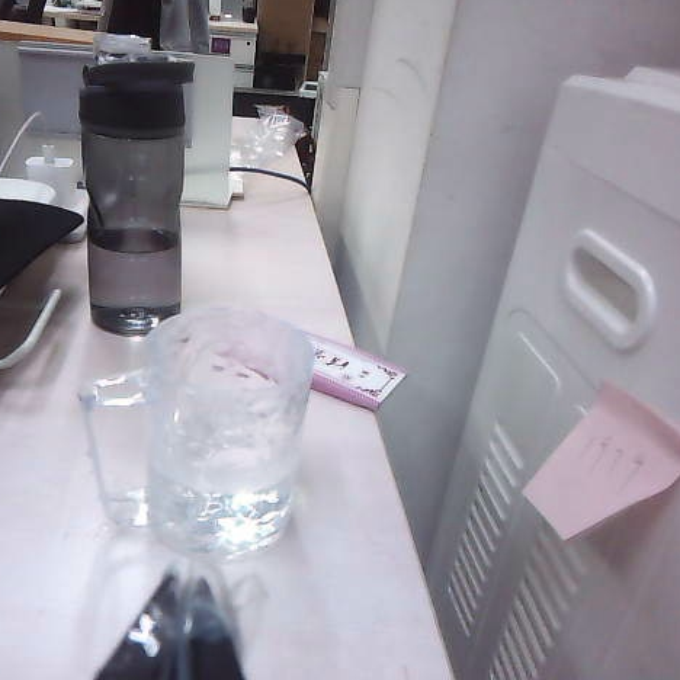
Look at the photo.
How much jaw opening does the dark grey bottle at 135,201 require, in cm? about 6.4 cm
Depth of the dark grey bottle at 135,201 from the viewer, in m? about 0.456 m
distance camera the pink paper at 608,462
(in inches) about 12.6 in
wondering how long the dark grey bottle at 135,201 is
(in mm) about 194 mm
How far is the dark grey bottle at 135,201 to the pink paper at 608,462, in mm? about 324 mm
